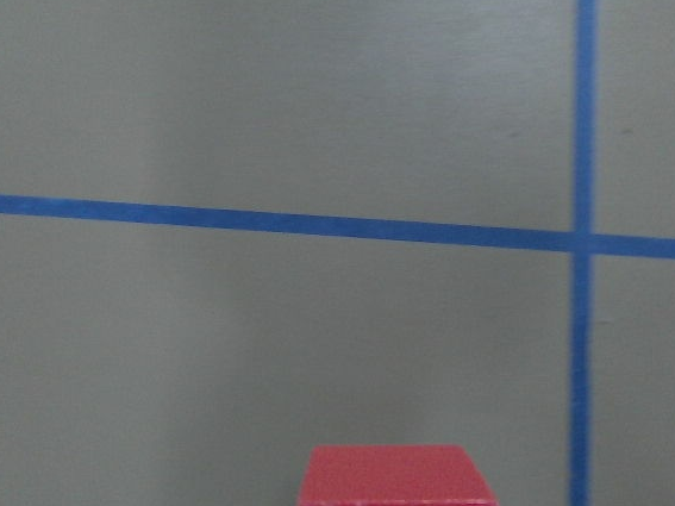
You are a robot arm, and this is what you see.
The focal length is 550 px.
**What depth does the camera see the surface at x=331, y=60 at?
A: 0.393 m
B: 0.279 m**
B

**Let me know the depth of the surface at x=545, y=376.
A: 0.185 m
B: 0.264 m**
B

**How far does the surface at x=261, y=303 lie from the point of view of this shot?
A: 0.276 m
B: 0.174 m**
A

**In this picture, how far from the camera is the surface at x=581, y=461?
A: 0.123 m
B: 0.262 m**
B

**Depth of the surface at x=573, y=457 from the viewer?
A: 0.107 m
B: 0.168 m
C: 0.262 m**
C

